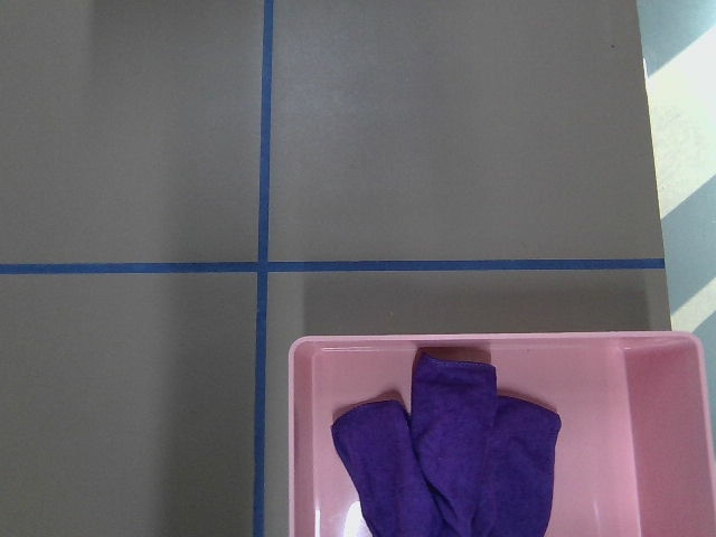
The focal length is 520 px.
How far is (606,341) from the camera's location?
1.593 ft

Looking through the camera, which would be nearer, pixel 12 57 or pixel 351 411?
pixel 351 411

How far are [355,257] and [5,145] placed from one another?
37.5 centimetres

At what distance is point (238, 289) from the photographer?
50.6cm

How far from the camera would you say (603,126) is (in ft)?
1.747

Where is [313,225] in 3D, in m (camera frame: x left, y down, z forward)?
(0.046, -0.041, 0.516)

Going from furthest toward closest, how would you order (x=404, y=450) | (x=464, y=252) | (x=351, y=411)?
(x=464, y=252) > (x=351, y=411) > (x=404, y=450)

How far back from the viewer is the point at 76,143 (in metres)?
0.526

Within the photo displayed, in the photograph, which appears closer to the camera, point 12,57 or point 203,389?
point 203,389

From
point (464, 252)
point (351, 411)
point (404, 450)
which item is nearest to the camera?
point (404, 450)

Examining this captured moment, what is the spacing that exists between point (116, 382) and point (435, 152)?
38.4cm

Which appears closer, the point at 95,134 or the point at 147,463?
the point at 147,463

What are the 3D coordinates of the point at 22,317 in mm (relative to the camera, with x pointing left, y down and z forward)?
(326, 49, 500)

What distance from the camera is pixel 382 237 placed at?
0.515 meters

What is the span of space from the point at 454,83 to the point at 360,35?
4.40 inches

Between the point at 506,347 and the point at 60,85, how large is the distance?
524mm

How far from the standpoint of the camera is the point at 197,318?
1.645 feet

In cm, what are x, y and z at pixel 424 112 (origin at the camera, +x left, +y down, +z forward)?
(-6.7, -16.0, 53.4)

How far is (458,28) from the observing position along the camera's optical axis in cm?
54.9

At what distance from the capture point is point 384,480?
45.7 cm

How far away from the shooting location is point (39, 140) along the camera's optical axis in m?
0.527

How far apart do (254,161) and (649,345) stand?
408 millimetres

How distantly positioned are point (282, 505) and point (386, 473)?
0.103 m
